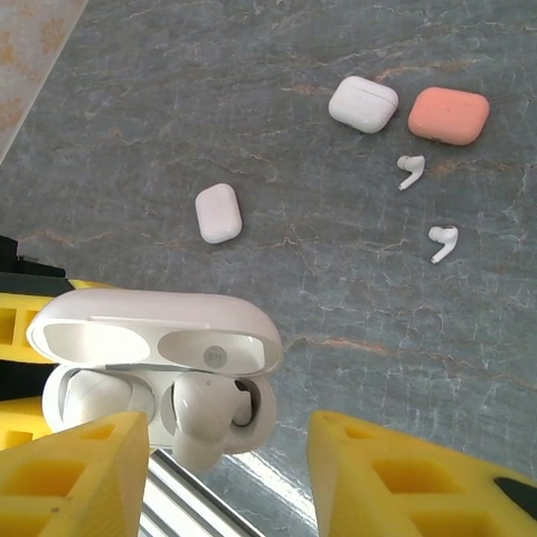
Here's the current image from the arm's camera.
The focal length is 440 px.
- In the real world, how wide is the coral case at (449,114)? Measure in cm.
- Roughly 5.9 cm.
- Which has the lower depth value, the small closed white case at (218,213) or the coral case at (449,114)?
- The nearer one is the coral case.
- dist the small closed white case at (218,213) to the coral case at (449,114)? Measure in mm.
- Best guess: 223 mm.
